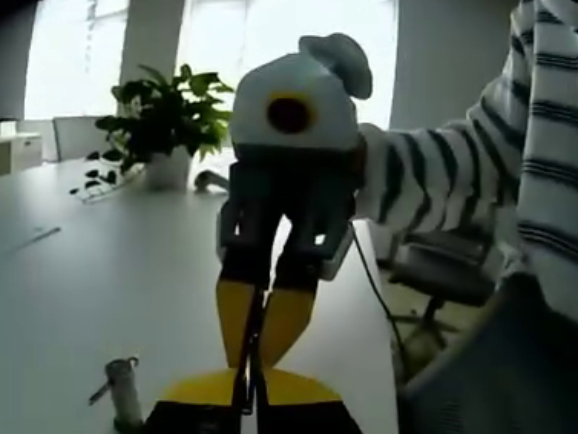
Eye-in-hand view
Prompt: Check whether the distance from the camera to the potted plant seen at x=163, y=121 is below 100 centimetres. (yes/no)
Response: Yes

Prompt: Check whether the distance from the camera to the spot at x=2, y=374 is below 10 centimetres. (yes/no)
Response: No

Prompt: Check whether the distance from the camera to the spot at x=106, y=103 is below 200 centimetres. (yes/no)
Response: No

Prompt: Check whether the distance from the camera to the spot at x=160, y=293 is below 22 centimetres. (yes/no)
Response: No

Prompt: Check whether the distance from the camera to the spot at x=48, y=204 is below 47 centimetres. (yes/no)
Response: No

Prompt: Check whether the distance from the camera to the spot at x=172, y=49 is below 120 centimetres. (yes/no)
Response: No

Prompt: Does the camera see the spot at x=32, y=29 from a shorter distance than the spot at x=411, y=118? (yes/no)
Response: No

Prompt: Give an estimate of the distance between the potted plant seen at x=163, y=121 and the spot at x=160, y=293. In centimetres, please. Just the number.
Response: 58

